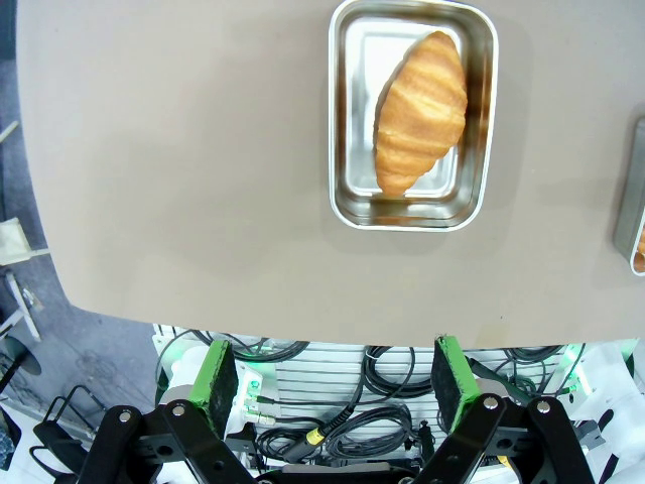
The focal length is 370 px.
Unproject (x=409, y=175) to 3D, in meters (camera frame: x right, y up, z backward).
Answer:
(0.073, 0.060, -0.297)

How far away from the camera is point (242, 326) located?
0.435m

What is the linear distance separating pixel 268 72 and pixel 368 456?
30.89 inches

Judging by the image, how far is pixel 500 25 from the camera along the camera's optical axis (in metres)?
0.256

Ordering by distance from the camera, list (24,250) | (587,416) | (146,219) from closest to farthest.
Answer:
(146,219) < (587,416) < (24,250)

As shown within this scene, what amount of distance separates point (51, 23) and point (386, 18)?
14.02 inches

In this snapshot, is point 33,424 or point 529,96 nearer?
point 529,96

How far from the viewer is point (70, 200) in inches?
14.48

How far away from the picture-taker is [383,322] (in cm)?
41.7

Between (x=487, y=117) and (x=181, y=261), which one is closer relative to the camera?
(x=487, y=117)

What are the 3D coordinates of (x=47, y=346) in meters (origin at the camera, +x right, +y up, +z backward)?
(-1.822, -0.659, -1.881)

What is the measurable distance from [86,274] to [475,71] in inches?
19.82

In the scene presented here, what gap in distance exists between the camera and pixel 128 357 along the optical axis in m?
1.799

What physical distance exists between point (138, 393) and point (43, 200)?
201.9 centimetres

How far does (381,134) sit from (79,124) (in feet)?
1.050

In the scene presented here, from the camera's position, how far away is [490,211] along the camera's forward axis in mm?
342

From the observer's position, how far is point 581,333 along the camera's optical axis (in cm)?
41.3

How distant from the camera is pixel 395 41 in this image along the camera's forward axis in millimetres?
275

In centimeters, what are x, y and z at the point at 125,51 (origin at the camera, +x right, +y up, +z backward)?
(-19.3, 19.2, -28.7)

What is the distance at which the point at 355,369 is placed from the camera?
2.088ft

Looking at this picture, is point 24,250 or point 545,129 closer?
point 545,129

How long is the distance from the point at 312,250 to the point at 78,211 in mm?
291

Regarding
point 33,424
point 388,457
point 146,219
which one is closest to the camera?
point 146,219
